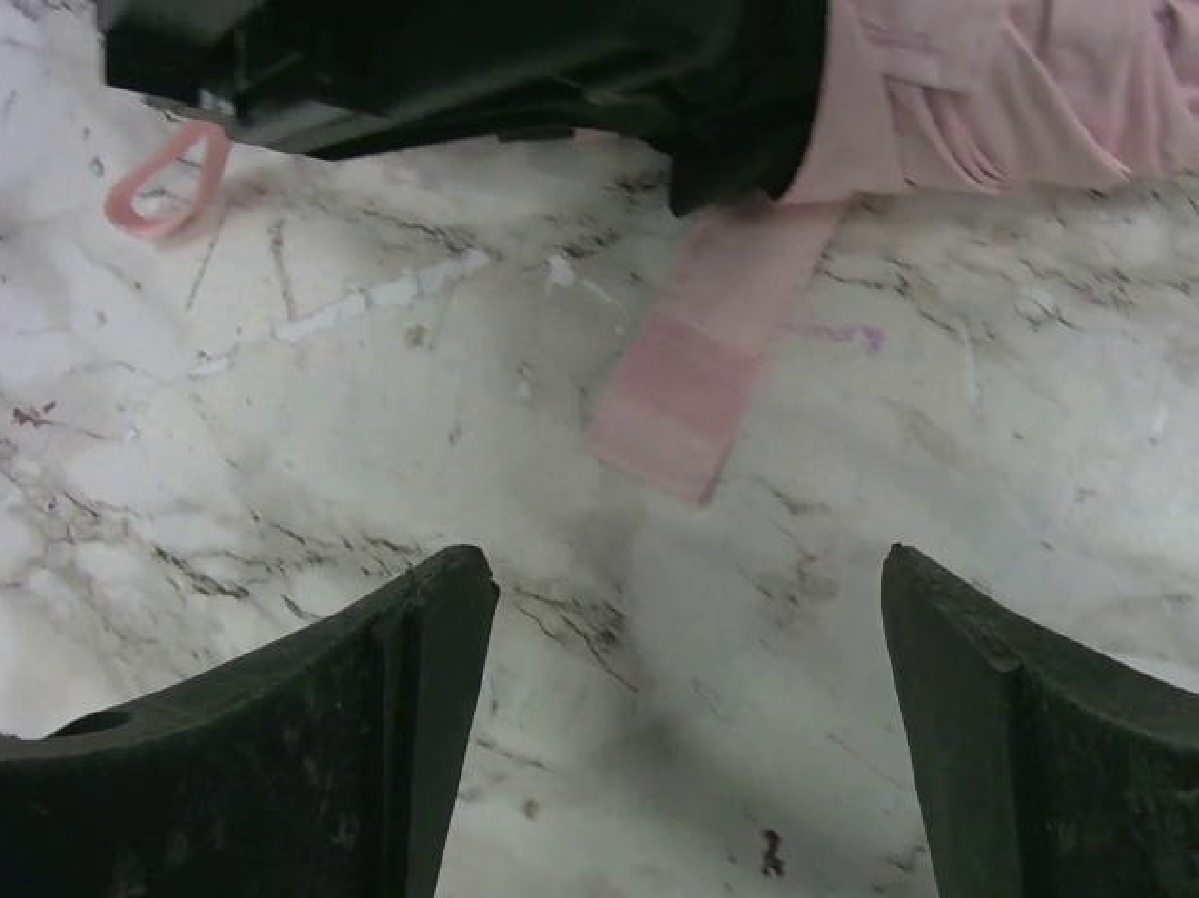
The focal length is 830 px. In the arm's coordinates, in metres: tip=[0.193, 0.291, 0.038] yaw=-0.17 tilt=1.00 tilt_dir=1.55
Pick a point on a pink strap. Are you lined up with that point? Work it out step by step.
Pink strap: at (132, 217)
Going straight down, the gripper lands at: (714, 564)
Gap right in the image ≈ -0.154 m
Gap up in the image ≈ 0.090 m
Image right, in the arm's axes = (cos(yaw), sin(yaw)) = (cos(-0.17), sin(-0.17)) = (0.986, -0.169)
Image up, in the arm's axes = (-sin(yaw), cos(yaw)) = (0.169, 0.986)
Move = gap right · image right + gap up · image up = -0.154 · (0.986, -0.169) + 0.090 · (0.169, 0.986) = (-0.137, 0.115) m
Target = tip + move = (0.193, 0.291) + (-0.137, 0.115) = (0.056, 0.406) m
Distance to move = √((-0.137)² + 0.115²) = 0.179 m
Lined up (within 0.02 m)? 0.179 ≥ 0.02, so no
